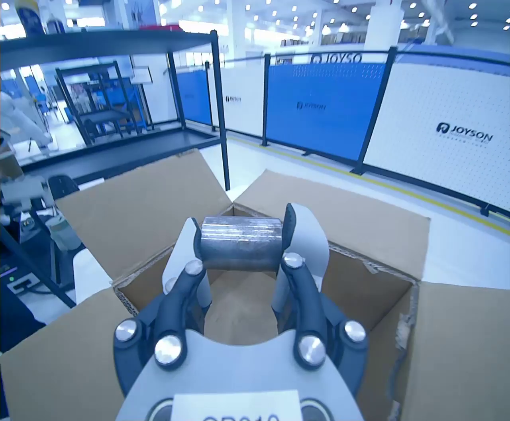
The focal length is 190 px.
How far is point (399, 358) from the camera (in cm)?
18.3
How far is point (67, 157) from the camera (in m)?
0.663
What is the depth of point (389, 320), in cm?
25.1
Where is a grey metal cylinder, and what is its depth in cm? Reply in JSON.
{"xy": [241, 245], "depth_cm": 11.3}
